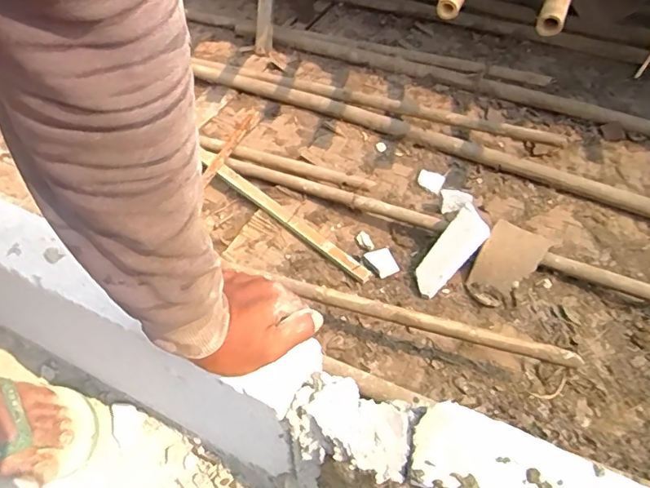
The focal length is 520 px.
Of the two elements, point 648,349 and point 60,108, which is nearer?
point 60,108

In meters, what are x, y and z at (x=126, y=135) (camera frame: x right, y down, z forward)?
(-0.110, -0.060, 0.289)

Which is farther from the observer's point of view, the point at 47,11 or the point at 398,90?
the point at 398,90

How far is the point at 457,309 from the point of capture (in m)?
1.370

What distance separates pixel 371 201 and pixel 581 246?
606mm

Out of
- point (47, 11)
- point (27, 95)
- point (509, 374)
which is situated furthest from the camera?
point (509, 374)

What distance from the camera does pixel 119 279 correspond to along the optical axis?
370mm

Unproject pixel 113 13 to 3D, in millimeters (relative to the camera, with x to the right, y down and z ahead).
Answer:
(-100, -109, 247)

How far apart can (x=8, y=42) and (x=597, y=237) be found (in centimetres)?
158.6

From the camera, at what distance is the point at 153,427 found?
66.3 centimetres

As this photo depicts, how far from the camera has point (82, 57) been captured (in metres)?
0.258

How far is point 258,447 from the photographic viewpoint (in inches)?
21.50

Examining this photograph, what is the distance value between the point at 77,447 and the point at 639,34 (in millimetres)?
2486

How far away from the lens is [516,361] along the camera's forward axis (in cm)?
125.5

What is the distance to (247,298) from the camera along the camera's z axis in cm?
45.9

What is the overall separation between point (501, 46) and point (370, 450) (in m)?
2.239

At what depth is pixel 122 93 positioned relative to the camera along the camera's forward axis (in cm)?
27.2

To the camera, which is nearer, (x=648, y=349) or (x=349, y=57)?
(x=648, y=349)

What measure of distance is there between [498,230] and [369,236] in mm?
363

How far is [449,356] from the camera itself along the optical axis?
1281 mm

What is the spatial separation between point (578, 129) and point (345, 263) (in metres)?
1.011

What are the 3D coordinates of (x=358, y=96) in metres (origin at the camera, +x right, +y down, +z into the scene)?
(0.125, -0.549, 1.950)

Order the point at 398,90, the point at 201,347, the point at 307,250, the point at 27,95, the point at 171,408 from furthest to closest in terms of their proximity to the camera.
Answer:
the point at 398,90
the point at 307,250
the point at 171,408
the point at 201,347
the point at 27,95
